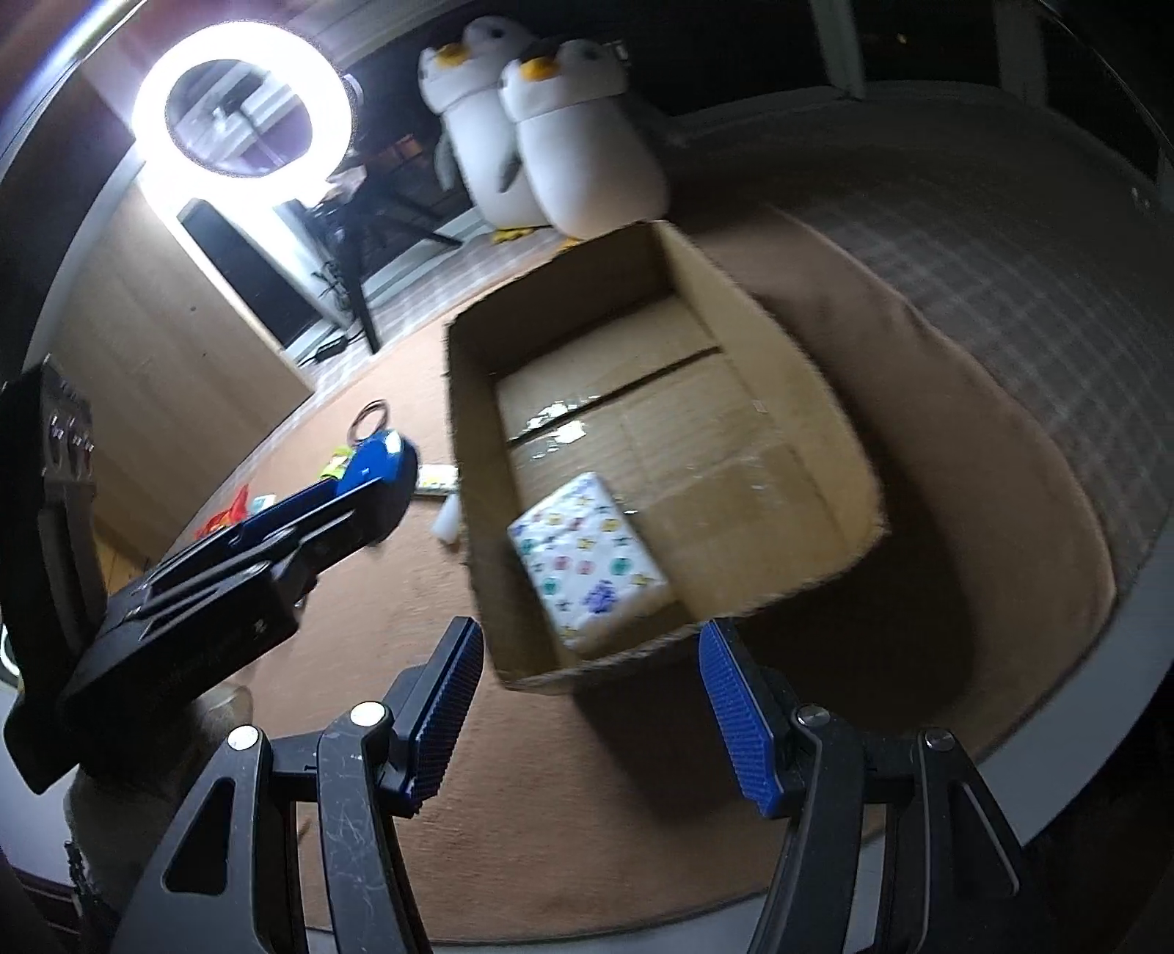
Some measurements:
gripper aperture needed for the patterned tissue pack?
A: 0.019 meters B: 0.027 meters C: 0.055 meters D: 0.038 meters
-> C: 0.055 meters
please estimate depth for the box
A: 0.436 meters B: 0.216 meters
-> B: 0.216 meters
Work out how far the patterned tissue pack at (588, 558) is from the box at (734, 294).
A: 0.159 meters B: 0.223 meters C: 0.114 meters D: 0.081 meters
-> A: 0.159 meters
